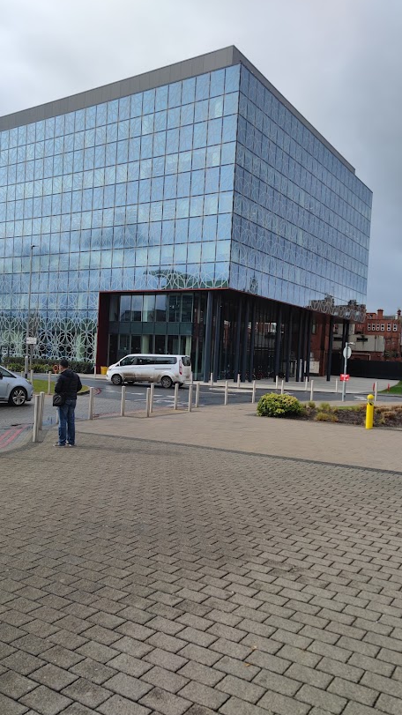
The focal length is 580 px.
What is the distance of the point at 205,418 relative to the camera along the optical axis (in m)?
17.7

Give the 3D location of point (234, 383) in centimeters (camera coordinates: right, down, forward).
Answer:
(244, 196, 4262)

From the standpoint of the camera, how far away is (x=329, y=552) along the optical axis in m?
5.41

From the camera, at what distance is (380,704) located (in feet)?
9.69

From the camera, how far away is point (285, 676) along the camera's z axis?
318 centimetres

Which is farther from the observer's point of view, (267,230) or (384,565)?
(267,230)

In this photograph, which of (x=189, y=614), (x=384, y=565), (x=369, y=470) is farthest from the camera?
(x=369, y=470)

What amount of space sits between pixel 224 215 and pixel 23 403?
2644cm

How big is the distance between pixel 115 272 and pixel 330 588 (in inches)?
1796

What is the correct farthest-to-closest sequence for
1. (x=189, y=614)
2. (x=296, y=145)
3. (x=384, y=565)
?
1. (x=296, y=145)
2. (x=384, y=565)
3. (x=189, y=614)

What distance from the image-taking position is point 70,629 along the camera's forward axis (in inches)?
143

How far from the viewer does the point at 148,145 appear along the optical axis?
46532 millimetres

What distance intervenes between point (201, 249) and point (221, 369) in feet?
31.2

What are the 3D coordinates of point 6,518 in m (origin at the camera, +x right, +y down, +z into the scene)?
(-2.04, 1.70, 6.03)

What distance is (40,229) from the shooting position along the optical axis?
2114 inches

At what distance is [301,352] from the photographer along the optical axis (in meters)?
58.9

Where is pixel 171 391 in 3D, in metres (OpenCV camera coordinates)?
(-1.57, 1.78, 30.66)

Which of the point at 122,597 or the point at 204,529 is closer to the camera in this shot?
the point at 122,597

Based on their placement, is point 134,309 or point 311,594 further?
point 134,309

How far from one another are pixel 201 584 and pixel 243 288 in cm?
3977

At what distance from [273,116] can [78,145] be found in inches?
681

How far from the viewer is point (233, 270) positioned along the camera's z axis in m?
41.9

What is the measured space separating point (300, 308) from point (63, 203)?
23.7m
